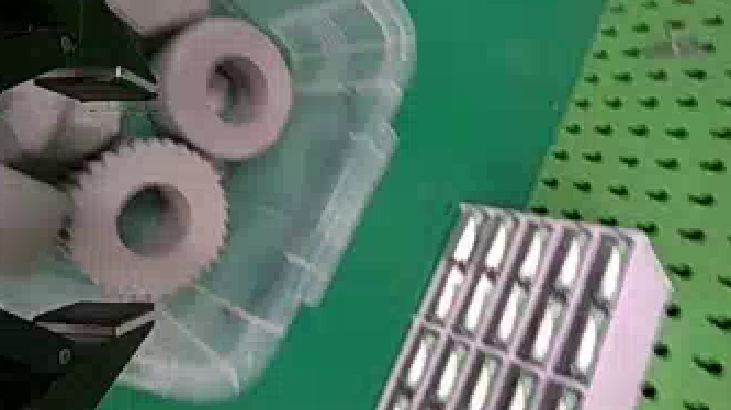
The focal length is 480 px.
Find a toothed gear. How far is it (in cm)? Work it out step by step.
Pixel: (148, 275)
Edges: (73, 220), (227, 220)
Size in the image = 227 - 73 = 154 px
Actual size ≈ 9.8 cm
Distance from the camera = focal length · actual size / size in the image = 480 · 9.8 / 154 = 30.5 cm
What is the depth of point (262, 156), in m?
0.38
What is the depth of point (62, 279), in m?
0.28
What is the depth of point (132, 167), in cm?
29.6
